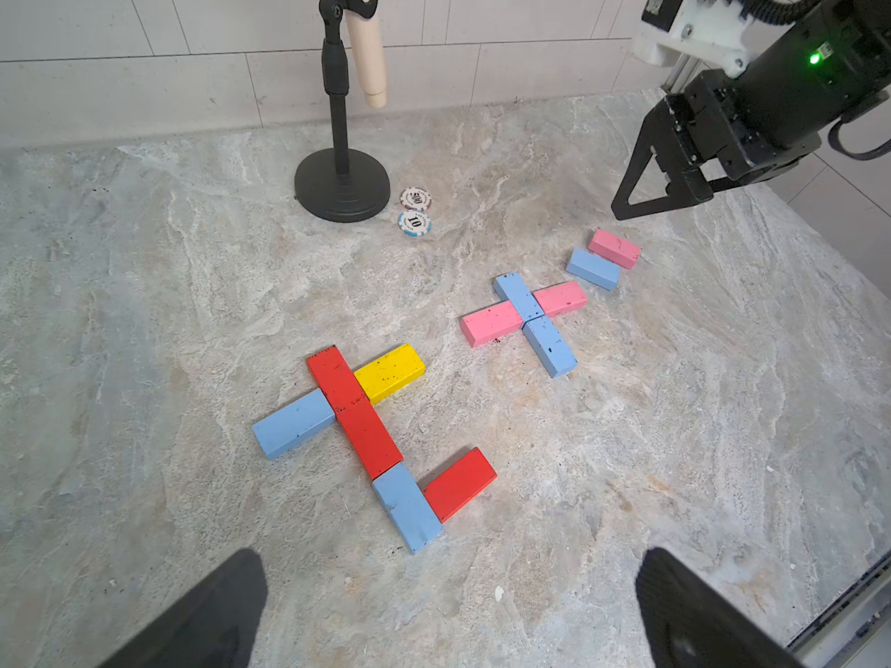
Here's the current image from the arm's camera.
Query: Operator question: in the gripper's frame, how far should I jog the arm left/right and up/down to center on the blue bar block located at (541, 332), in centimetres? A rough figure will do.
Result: The gripper should go 9 centimeters right and 10 centimeters down.
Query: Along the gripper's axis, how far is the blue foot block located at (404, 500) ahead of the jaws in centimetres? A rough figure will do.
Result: Estimated 16 centimeters.
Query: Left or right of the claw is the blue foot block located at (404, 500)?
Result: Left, as far as I can tell.
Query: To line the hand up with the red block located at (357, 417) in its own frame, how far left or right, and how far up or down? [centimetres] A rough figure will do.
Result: The in-plane displacement from the gripper axis to the red block located at (357, 417) amounts to 8 centimeters left and 12 centimeters down.
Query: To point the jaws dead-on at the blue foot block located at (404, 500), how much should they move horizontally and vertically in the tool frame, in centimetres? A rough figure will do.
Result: You'd move 4 centimeters left and 16 centimeters down.
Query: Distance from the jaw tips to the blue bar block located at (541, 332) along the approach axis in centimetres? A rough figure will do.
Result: 31 centimeters along the approach axis.
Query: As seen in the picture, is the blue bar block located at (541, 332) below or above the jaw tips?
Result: In the picture, the blue bar block located at (541, 332) is above the jaw tips.
